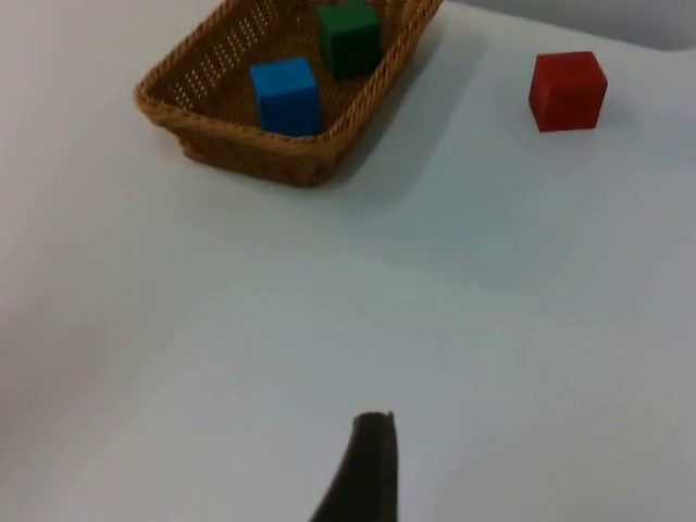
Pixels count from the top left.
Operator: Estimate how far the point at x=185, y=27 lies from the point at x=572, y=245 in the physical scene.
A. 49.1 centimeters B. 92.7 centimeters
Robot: A
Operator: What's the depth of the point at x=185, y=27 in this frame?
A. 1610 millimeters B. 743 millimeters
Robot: B
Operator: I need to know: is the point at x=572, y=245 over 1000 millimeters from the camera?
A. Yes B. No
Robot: B
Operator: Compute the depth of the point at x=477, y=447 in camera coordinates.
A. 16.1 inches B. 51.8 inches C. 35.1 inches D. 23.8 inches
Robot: A
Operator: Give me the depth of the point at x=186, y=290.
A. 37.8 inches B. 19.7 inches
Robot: B
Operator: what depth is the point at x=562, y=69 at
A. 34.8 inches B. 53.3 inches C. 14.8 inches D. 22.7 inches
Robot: D
